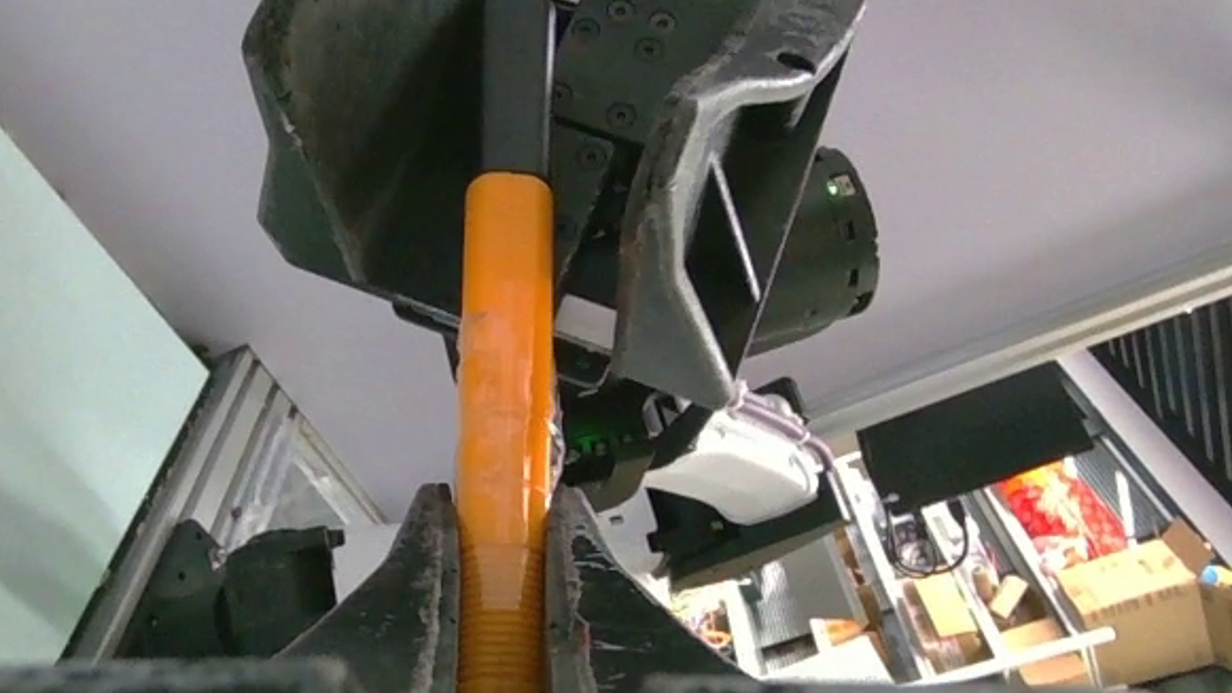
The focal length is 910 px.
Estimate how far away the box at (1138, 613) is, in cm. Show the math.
True size ~ 52.7 cm
Endpoints: (1119, 553), (1158, 676)
Size in the image = sqrt((1158 - 1119)**2 + (676 - 553)**2) = 129 px
Distance = focal length * true size / size in the image = 910 * 52.7 / 129 = 371.8 cm
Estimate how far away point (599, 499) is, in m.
0.341
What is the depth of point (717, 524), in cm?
53.2
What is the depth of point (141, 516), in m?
0.644
